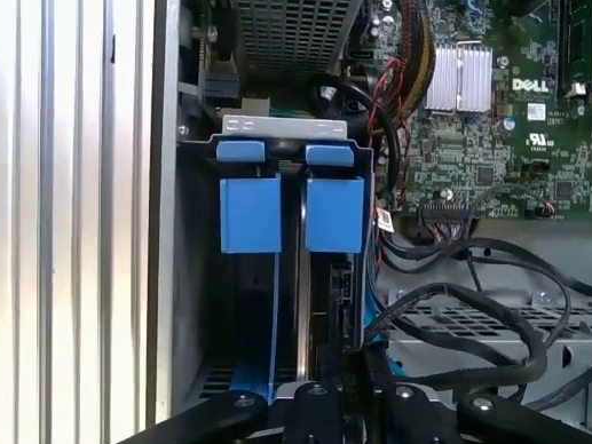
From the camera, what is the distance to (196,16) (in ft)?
0.572

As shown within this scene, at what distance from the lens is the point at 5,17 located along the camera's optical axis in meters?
0.294

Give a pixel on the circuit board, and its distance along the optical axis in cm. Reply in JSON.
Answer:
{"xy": [496, 139], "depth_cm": 30.6}

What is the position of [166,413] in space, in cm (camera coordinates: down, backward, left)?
(6.1, -14.4, 4.1)

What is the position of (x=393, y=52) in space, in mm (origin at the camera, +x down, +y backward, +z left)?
(-111, -293, -63)

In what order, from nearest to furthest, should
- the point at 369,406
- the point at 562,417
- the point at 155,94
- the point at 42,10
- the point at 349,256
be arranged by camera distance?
the point at 369,406 → the point at 155,94 → the point at 349,256 → the point at 562,417 → the point at 42,10

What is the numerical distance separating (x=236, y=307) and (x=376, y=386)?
0.196 metres

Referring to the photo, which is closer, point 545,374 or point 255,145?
point 255,145

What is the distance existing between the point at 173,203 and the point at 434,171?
8.20 inches

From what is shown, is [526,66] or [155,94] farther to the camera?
[526,66]

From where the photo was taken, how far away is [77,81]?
29.8 cm

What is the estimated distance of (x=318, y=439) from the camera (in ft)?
0.277

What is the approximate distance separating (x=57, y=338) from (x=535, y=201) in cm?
33.2

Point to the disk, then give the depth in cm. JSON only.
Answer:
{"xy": [333, 213], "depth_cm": 16.1}

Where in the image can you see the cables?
(505, 310)

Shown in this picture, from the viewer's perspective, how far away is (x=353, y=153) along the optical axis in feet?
0.528

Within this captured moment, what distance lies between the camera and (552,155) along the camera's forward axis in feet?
1.016

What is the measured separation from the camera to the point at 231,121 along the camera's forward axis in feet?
0.522

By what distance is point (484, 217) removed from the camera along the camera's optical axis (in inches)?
12.12

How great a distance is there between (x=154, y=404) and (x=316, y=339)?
59 mm
